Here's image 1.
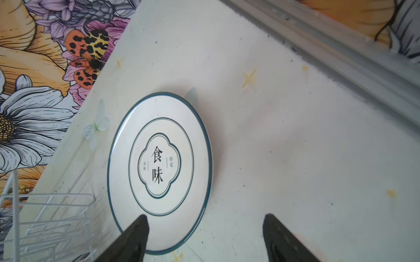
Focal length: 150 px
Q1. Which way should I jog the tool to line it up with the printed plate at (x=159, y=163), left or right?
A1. Left, that's it.

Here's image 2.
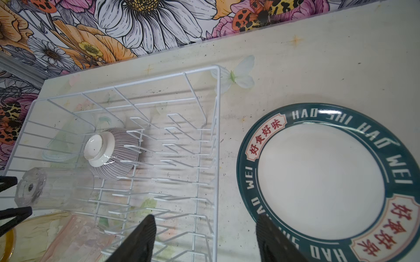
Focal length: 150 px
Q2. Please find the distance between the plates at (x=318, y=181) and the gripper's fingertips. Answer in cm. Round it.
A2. That's about 20cm.

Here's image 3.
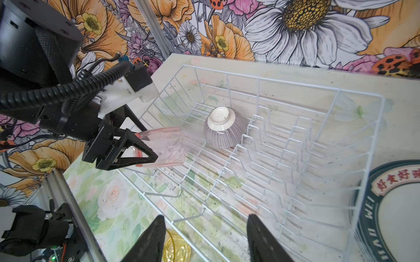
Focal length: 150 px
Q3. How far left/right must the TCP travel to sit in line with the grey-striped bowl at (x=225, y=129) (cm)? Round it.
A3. From here, 5cm to the right.

